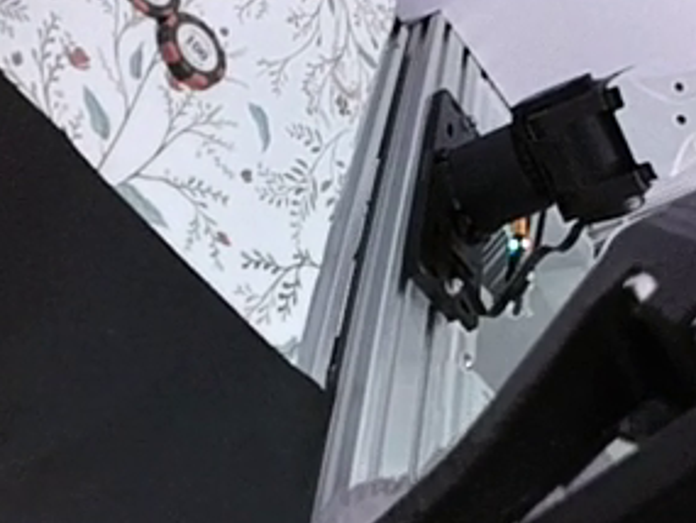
delta depth the spot at (577,25) vs the spot at (352,301)? A rough figure will do.
0.26 m
delta depth the spot at (682,52) vs the spot at (418,360)? A rough figure will do.
0.23 m
delta depth the spot at (25,76) vs the spot at (594,365)? A rough figure will do.
0.20 m
Quick one: depth of the spot at (47,155)? A rough figure will do.
0.29 m
